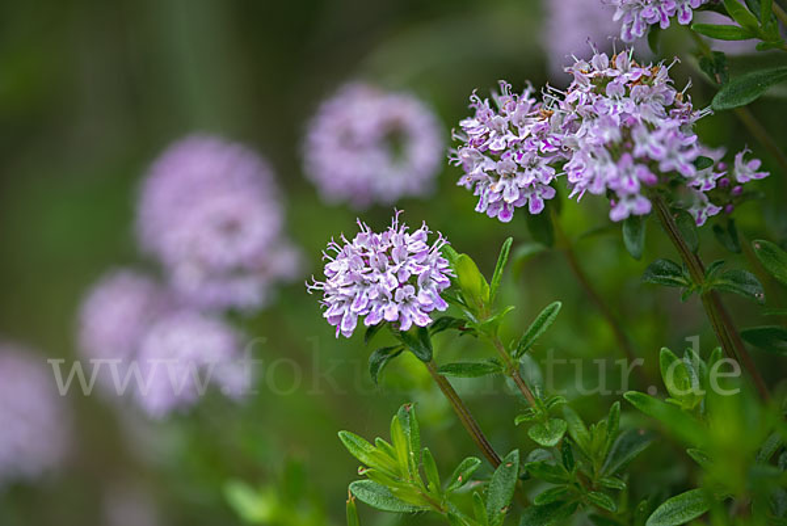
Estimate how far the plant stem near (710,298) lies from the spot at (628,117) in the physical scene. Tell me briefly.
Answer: ~0.024 metres
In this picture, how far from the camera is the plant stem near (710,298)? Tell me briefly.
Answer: It's about 0.134 metres away.
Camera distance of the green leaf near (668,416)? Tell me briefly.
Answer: Somewhere near 0.114 metres.
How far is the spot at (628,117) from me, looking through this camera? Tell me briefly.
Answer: Close to 0.125 metres.
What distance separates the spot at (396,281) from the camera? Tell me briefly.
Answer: Around 0.132 metres.
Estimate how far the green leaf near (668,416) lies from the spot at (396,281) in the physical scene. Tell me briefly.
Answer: It's about 0.034 metres.
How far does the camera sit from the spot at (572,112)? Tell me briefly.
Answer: About 0.131 metres from the camera.
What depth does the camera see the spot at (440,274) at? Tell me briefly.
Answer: Roughly 0.134 metres from the viewpoint.
